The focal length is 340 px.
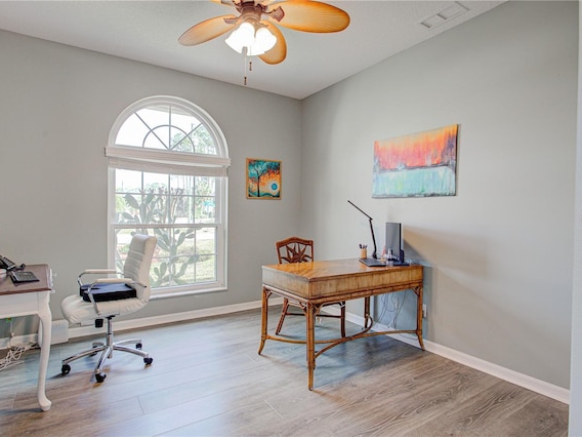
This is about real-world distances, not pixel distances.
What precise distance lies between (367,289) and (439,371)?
2.69 feet

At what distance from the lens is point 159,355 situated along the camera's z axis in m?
2.84

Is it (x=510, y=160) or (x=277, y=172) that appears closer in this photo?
(x=510, y=160)

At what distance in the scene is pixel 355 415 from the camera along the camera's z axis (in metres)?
2.04

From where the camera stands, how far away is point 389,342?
321cm

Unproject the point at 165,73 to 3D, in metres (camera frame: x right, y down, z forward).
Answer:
(-1.36, -1.57, 3.65)

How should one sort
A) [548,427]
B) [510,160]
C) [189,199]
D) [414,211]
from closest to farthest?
[548,427], [510,160], [414,211], [189,199]

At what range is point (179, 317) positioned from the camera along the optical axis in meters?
3.74

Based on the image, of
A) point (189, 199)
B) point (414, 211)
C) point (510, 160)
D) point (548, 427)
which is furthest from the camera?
point (189, 199)

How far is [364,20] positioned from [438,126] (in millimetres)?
1078

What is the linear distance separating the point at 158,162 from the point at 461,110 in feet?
9.78

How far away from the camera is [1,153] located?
292cm

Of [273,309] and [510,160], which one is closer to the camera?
[510,160]

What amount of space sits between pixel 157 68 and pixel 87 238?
75.2 inches

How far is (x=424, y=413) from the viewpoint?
6.77ft

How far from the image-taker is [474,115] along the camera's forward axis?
2.70 meters

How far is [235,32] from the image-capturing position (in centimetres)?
208

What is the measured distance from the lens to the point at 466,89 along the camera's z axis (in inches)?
108

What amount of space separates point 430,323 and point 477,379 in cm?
59

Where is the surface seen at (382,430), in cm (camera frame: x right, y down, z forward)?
(52, 119, 191)

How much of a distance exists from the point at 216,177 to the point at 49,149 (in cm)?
167

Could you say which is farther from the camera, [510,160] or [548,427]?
[510,160]

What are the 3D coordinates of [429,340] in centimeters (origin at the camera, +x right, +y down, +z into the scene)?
(123, 108, 301)
